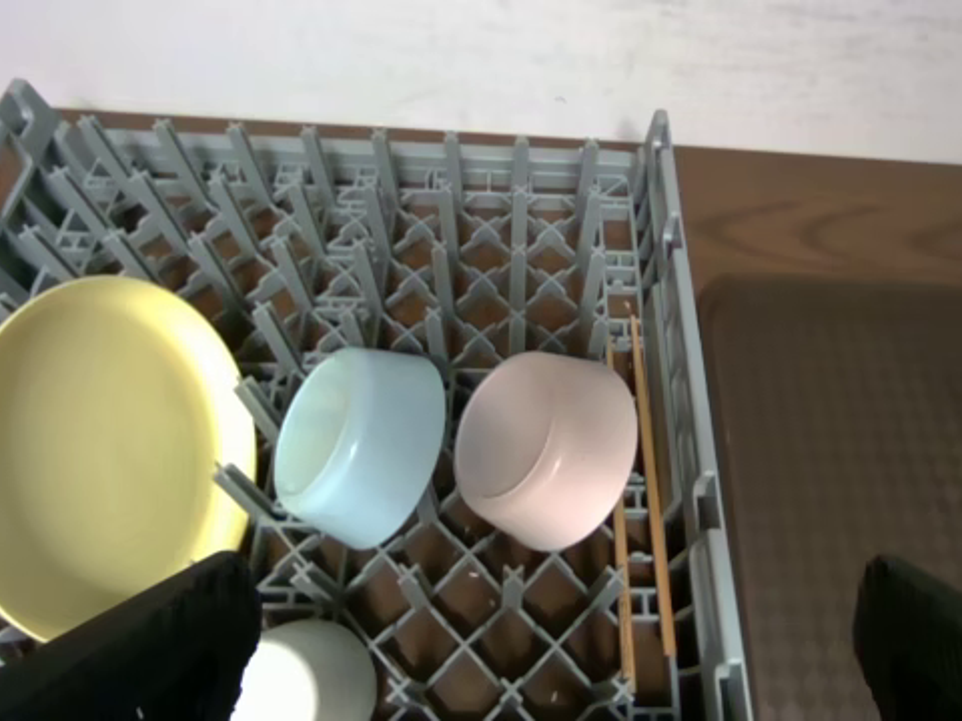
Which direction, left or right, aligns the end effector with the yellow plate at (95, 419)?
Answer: left
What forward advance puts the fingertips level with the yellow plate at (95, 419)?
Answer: about 21.1 cm
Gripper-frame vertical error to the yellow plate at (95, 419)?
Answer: 10.0 cm down
